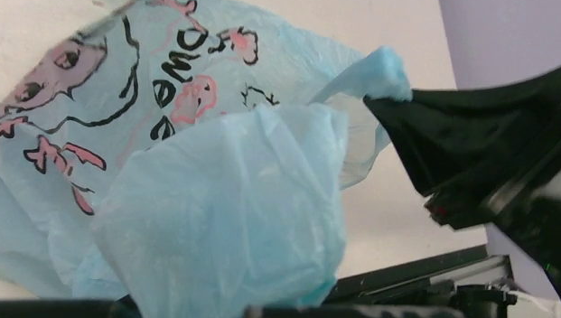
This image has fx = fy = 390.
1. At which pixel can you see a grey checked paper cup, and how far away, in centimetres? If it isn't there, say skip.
skip
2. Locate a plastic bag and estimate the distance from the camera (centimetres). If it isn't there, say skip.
x=223, y=209, 8.2 centimetres
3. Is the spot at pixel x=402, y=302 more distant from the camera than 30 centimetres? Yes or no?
yes
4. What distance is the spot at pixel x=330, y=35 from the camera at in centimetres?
63.8 centimetres
